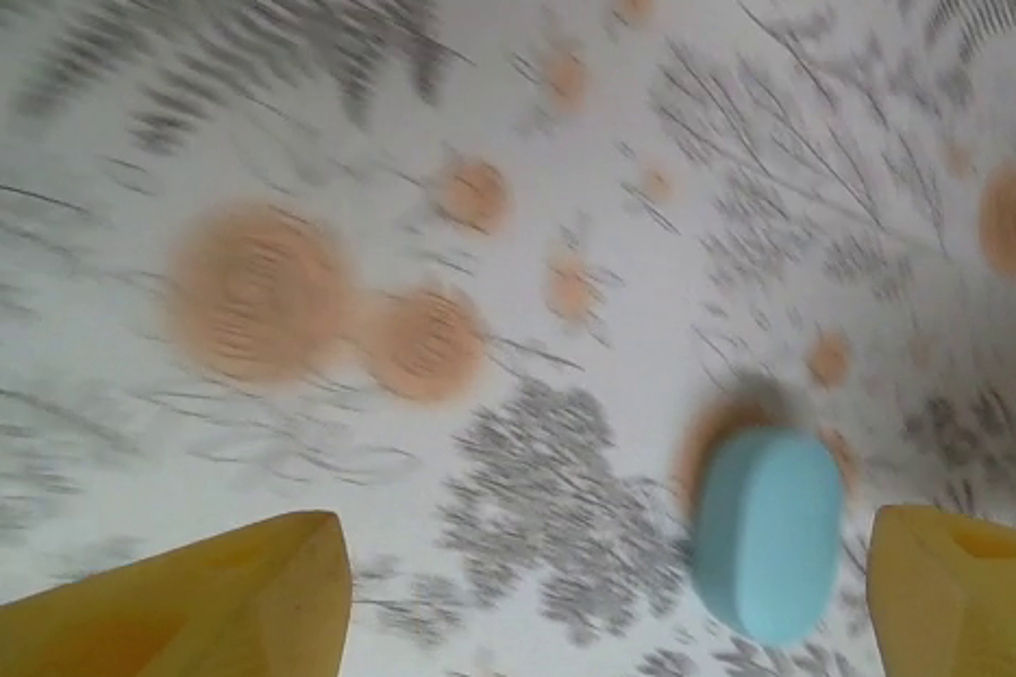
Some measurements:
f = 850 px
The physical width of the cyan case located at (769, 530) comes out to 4.5 centimeters.
